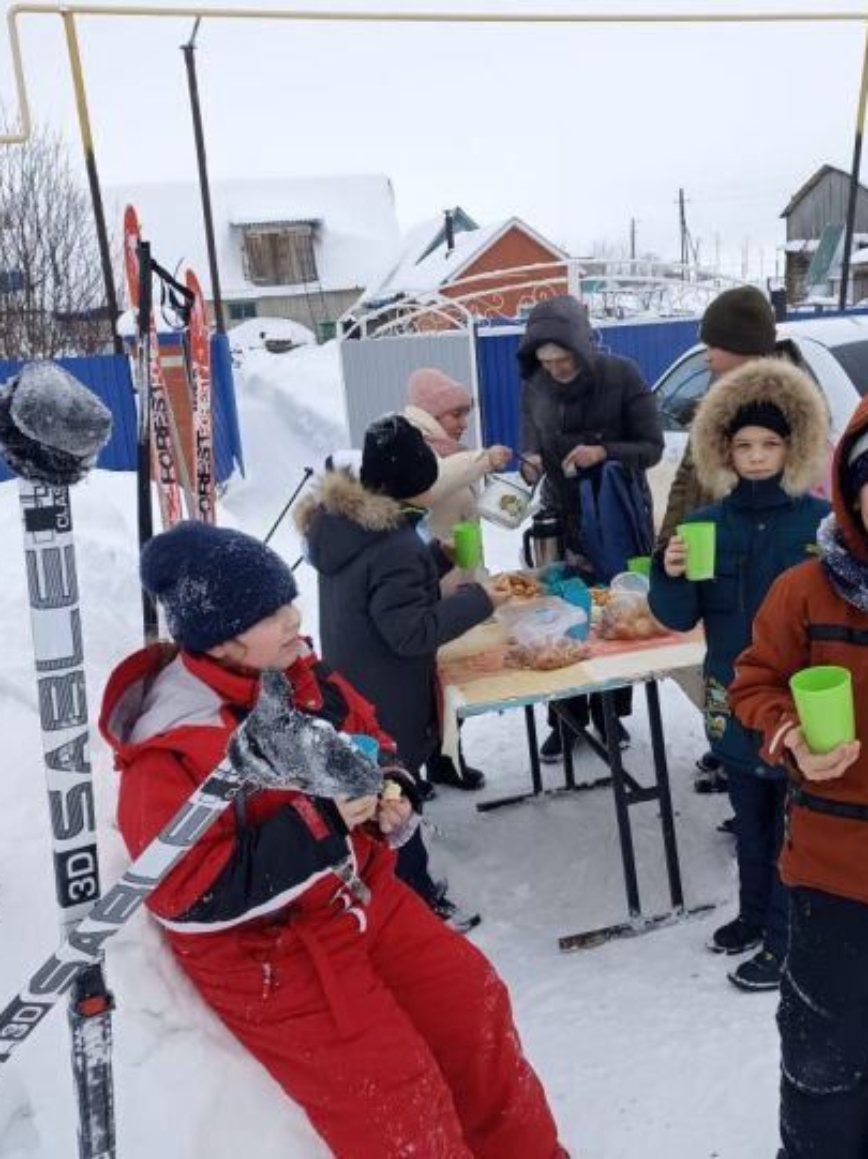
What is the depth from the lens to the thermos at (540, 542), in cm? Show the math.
Opposite edges: (542, 509), (542, 568)
Real size across the line of sight ≈ 27.1 cm
Size in the image = 568 - 509 = 59 px
Focal length ≈ 990 px
Depth = focal length × real size / size in the image = 990 × 27.1 / 59 = 454.7 cm
